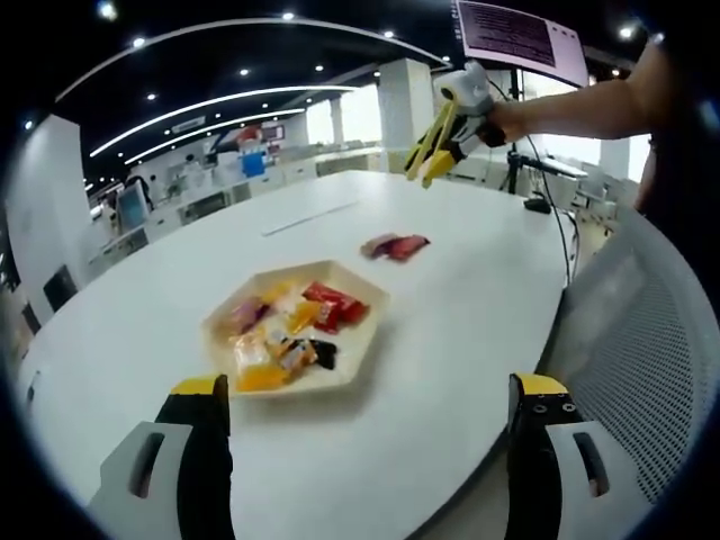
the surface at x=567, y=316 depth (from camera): 0.222 m
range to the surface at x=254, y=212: 0.765 m
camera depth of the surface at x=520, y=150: 0.728 m
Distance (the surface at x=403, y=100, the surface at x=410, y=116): 0.354 m
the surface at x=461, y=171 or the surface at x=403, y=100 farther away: the surface at x=461, y=171
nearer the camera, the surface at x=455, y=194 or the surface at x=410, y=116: the surface at x=455, y=194
